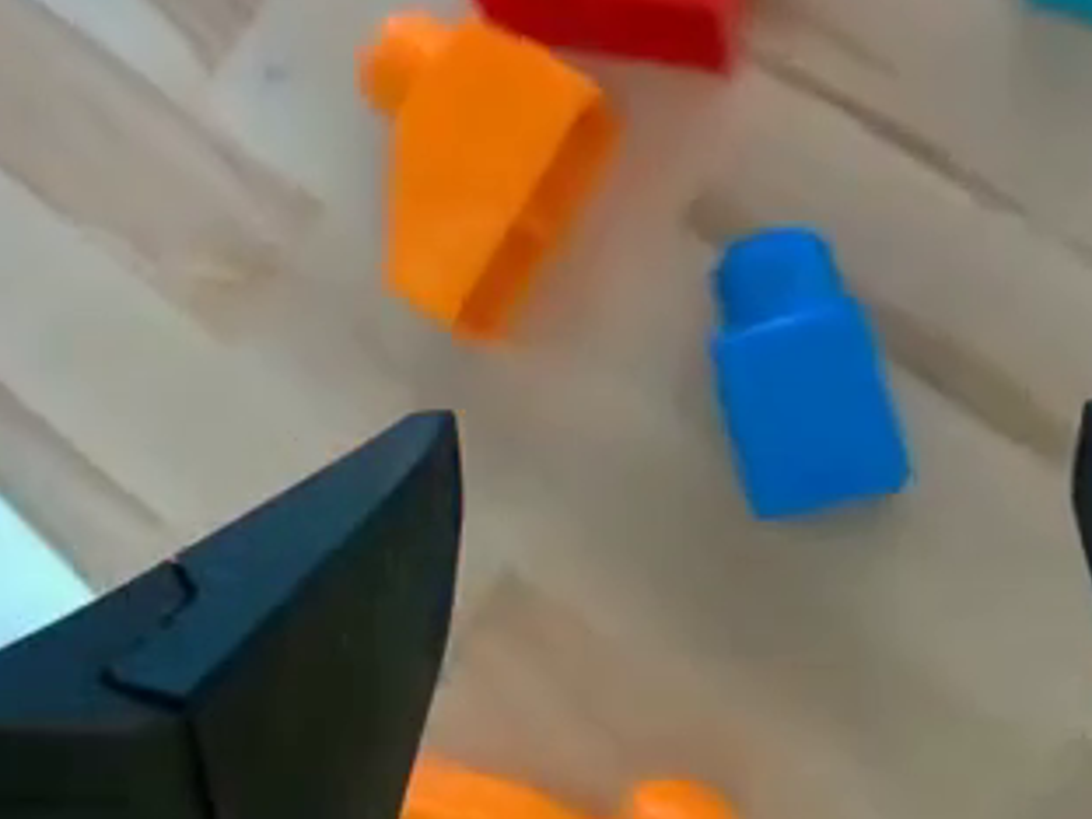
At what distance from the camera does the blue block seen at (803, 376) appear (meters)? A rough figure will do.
0.23m
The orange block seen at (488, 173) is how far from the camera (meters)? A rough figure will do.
0.25m
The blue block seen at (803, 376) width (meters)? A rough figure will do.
0.03m
